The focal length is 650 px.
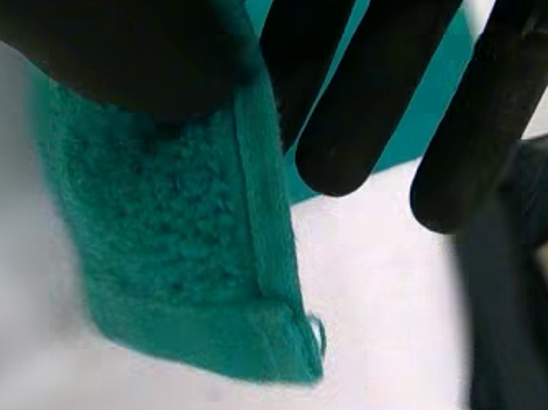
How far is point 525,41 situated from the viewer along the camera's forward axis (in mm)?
120

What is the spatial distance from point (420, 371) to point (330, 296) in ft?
0.251

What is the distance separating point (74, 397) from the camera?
22.9 cm

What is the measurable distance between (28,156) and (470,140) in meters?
0.161

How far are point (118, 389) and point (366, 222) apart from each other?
0.148 m

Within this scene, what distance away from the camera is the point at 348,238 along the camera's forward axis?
0.318m

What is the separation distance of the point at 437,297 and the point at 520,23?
0.834ft

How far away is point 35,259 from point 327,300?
0.139 meters

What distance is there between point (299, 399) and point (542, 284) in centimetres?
14.6

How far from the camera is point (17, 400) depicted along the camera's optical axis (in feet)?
0.711

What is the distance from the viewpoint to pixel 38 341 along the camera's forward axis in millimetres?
223

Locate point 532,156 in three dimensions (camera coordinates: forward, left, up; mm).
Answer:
(357, -141, 26)

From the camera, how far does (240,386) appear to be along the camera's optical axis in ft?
0.895

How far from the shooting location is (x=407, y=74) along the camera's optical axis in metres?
0.129

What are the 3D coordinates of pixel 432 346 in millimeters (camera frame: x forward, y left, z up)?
(350, -85, -77)

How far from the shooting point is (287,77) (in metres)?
0.136

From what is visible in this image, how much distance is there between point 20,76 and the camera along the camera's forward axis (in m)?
0.225

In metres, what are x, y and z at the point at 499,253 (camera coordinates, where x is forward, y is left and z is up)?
(0.352, -0.121, -0.026)
